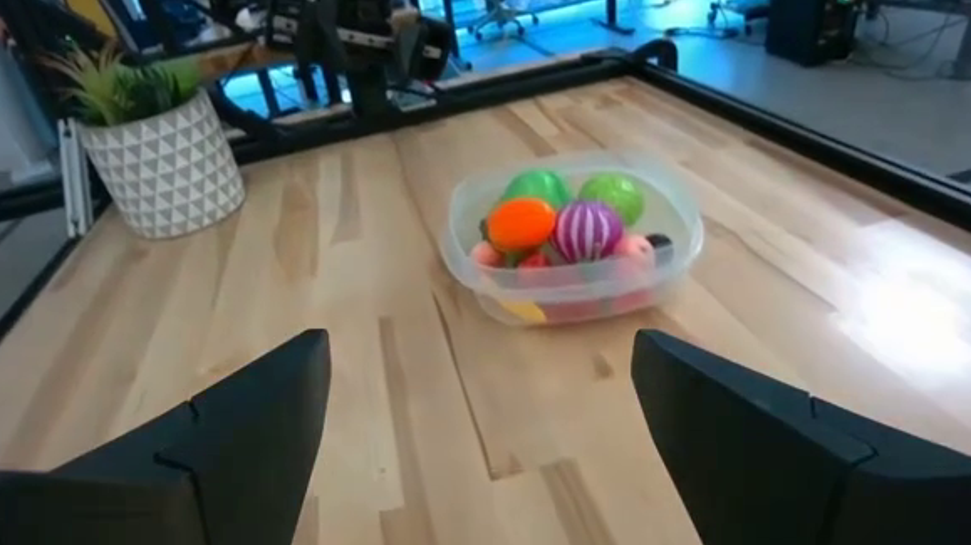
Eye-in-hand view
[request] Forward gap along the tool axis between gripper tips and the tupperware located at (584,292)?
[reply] 0.19 m ahead.
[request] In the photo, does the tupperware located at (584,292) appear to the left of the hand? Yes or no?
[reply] no
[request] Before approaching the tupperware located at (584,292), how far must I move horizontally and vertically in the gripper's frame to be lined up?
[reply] Move 0.07 m to the right and 0.07 m down.
